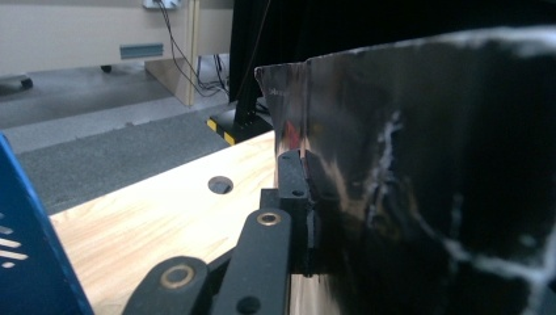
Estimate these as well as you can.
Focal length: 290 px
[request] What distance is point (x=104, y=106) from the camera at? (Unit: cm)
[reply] 162.3 cm
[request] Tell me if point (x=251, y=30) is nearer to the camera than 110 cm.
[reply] no
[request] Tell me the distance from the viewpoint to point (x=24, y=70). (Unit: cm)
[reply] 117.2 cm
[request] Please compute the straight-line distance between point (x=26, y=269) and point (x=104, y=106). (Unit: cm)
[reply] 162.3 cm
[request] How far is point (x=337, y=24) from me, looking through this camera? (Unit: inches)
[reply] 56.5 in
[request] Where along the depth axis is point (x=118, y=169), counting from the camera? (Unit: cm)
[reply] 129.2 cm
